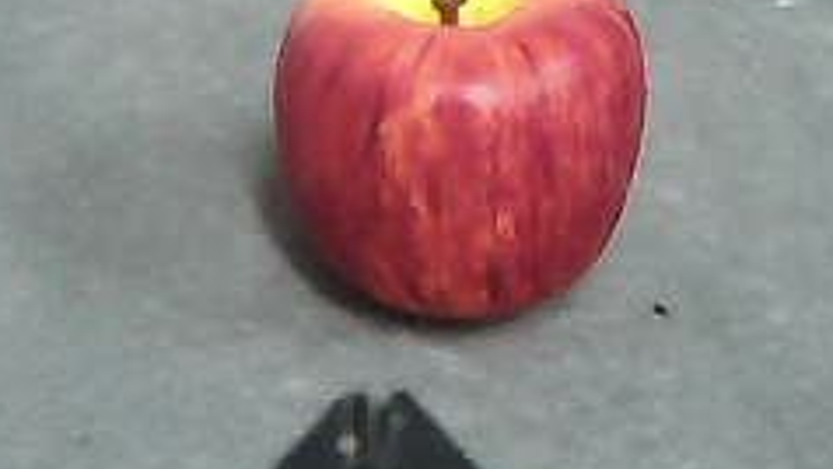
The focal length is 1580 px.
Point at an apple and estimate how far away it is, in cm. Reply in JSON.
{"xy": [463, 117], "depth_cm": 27.7}
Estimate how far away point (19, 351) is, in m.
0.300
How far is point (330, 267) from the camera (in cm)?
32.8
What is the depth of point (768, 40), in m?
0.418
